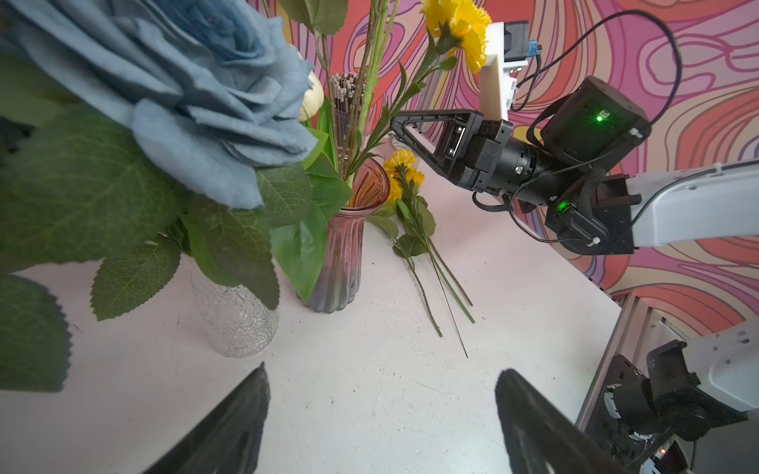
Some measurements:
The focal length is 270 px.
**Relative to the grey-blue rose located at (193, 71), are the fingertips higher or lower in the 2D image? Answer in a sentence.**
The fingertips are lower in the 2D image.

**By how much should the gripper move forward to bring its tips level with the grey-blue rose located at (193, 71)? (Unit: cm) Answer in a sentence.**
The remaining forward travel before the fingers are even with the grey-blue rose located at (193, 71) is 2.2 centimetres.

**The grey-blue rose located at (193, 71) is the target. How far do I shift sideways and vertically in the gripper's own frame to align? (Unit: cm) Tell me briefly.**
Move 5.2 centimetres to the left and 9.2 centimetres up.

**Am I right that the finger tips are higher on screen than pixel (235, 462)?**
Yes.

